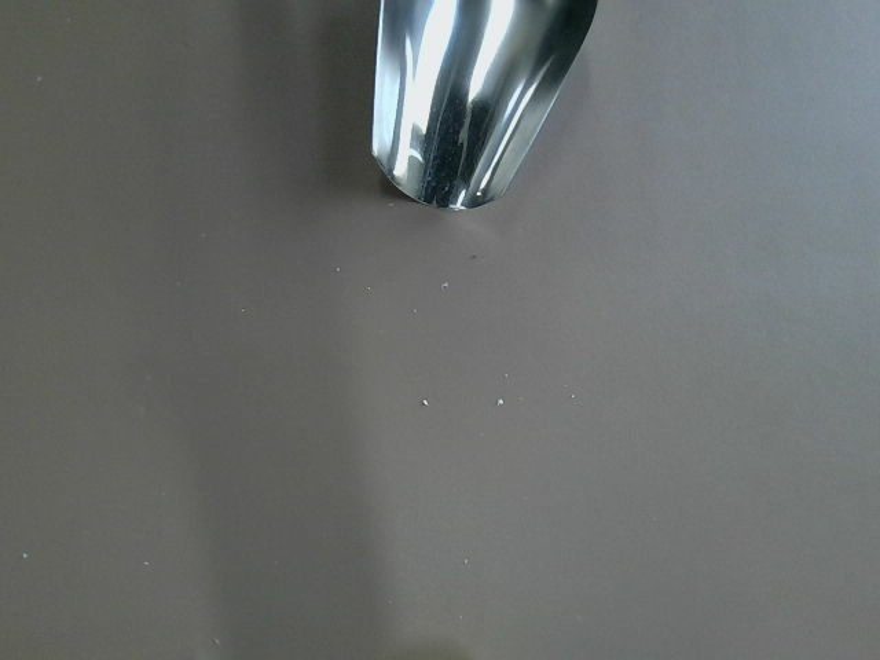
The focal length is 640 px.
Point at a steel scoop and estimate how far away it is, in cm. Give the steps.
Location: (468, 98)
Edge pixels: (373, 105), (553, 105)
Apparent size = 553 - 373 = 180 px
Physical size ≈ 8.6 cm
Distance = focal length · physical size / apparent size = 640 · 8.6 / 180 = 30.6 cm
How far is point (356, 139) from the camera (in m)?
0.325
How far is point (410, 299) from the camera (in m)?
0.330
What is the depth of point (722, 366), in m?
0.331
